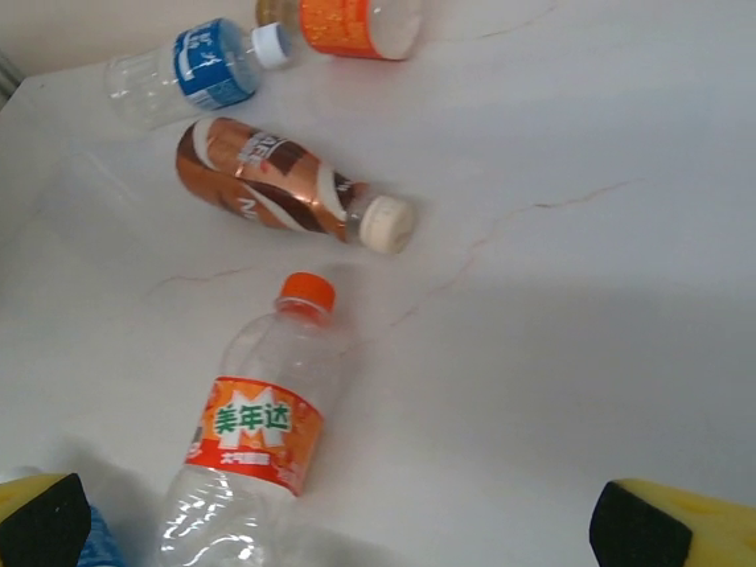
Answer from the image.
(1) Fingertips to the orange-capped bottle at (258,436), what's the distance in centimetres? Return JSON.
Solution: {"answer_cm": 13.4}
